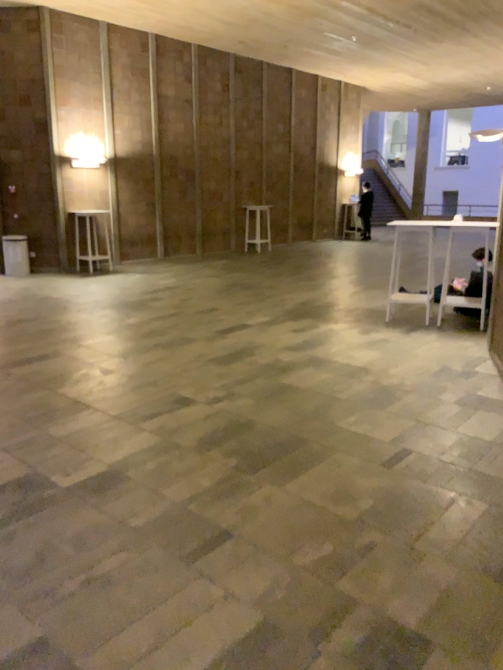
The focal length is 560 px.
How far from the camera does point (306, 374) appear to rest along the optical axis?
16.1 feet

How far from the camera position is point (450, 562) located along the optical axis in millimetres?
2432

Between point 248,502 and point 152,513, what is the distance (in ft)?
1.62

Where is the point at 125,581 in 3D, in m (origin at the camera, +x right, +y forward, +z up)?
(-0.51, 2.31, -1.04)

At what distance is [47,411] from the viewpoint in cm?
409

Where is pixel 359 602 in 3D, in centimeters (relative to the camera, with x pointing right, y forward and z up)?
(42, 219, -107)

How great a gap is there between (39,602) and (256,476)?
1.32 m

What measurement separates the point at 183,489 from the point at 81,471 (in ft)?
2.08

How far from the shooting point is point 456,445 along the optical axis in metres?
3.54

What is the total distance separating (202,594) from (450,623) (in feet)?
3.13

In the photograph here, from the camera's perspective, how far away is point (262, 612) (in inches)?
84.5

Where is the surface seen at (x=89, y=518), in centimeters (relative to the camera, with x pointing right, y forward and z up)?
(-79, 275, -93)

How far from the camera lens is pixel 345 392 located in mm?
4477

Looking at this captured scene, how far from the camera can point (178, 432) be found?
148 inches

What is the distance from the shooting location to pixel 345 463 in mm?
3322

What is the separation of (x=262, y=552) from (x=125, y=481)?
96 cm

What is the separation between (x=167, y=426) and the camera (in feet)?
12.6
